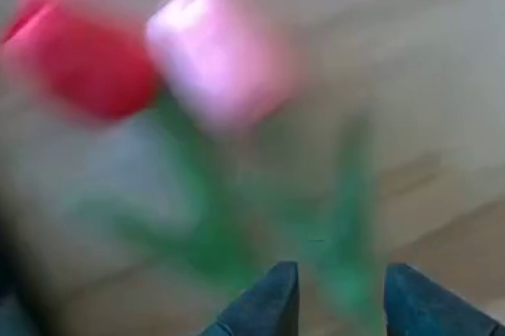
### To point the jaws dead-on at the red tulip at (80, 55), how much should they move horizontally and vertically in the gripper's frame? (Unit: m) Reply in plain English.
Needs 0.082 metres to the left and 0.048 metres up to point at the red tulip at (80, 55).

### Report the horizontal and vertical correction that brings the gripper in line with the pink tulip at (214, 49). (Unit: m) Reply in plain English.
0.039 metres to the left and 0.050 metres up, roughly.

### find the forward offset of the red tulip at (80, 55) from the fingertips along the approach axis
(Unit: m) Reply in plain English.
Approximately 0.063 metres.

